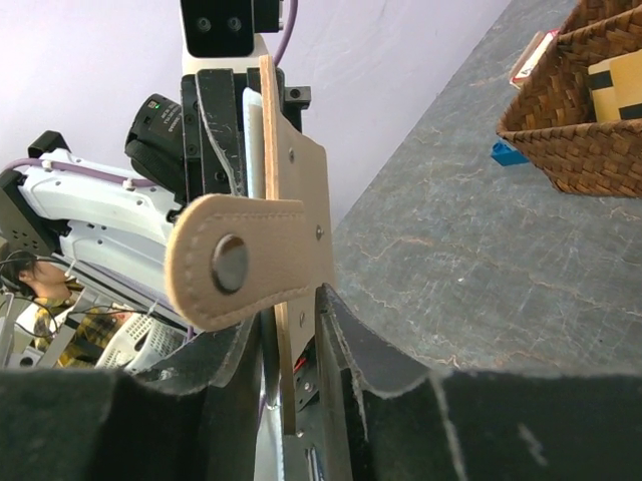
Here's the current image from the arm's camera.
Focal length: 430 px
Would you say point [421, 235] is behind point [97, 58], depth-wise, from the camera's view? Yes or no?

no

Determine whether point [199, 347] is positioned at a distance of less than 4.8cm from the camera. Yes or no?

no

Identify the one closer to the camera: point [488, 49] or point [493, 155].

point [493, 155]

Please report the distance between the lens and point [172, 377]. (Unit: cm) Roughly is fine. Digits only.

7

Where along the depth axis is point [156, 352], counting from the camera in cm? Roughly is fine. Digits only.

83

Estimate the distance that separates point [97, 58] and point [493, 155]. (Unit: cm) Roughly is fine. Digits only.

63

